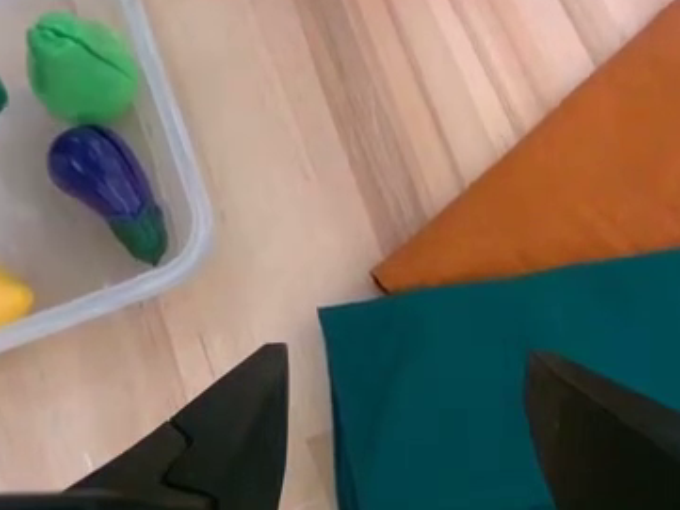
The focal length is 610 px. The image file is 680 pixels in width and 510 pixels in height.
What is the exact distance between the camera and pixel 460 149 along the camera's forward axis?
0.32m

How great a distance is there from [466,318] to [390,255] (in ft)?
0.15

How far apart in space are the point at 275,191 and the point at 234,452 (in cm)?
25.4

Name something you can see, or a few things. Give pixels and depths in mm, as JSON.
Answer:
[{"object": "dark green cloth", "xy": [594, 326], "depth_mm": 279}]

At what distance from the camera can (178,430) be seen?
7.2 centimetres

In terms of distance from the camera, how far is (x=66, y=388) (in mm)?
288

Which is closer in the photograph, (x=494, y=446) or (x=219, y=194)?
(x=494, y=446)

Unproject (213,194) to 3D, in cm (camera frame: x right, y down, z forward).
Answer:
(-6.4, -3.0, 31.3)

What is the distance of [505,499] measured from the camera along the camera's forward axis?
0.26 m

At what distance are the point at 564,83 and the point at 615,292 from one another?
4.72 inches

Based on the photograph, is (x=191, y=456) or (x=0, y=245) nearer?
(x=191, y=456)

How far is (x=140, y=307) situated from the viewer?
0.30 metres

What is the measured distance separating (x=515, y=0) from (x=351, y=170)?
137mm

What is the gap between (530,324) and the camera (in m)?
0.28

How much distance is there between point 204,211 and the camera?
9.43 inches

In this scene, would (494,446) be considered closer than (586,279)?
Yes

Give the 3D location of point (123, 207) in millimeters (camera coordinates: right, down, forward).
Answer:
(-98, -21, 277)

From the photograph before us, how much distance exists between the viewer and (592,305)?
282mm
